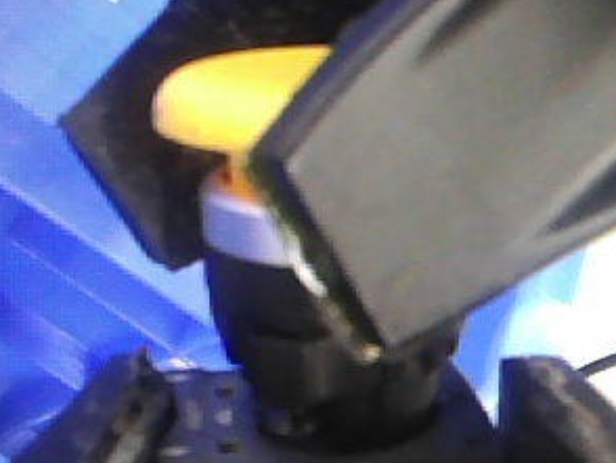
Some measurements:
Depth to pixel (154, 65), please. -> Approx. 0.116m.
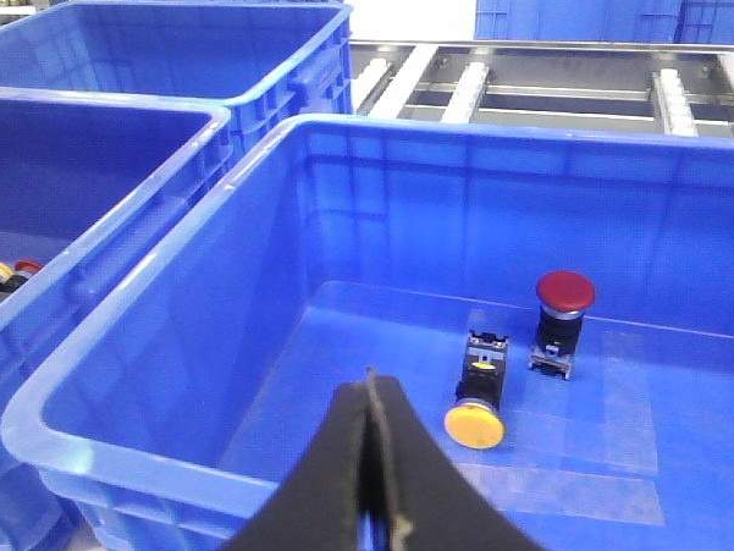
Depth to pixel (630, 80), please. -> Approx. 1.006m.
